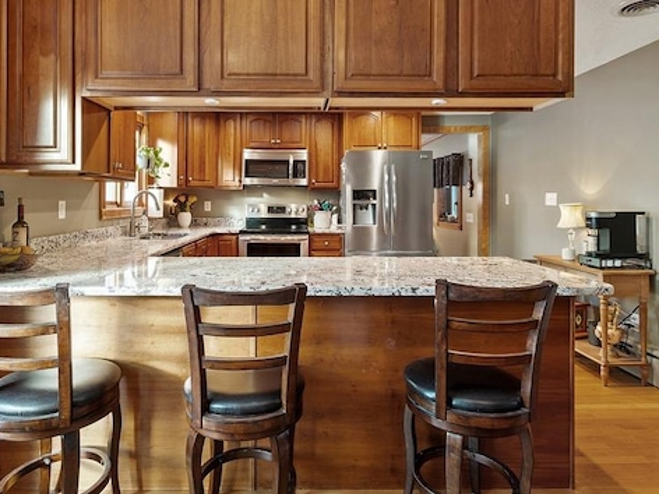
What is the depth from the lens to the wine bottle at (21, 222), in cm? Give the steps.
Edges: (20, 197), (20, 247)
Physical size across the view ≈ 25.2 cm
Apparent size = 247 - 197 = 50 px
Focal length ≈ 460 px
Distance from the camera = focal length · physical size / apparent size = 460 · 25.2 / 50 = 231.8 cm
